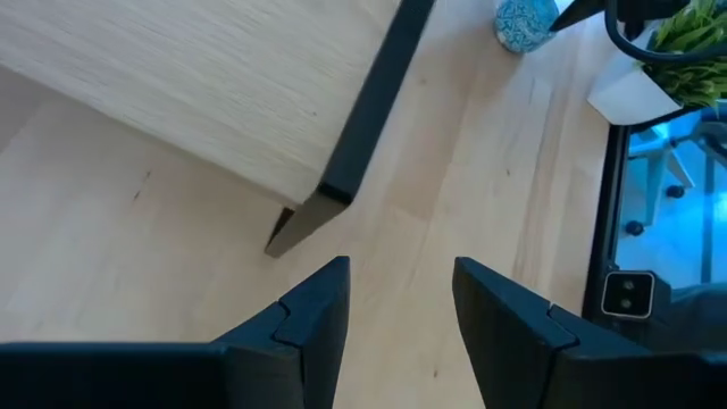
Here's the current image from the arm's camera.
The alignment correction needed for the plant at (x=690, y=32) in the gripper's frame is 0.280 meters right and 0.092 meters up.
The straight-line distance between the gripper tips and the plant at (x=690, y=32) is 0.397 meters.
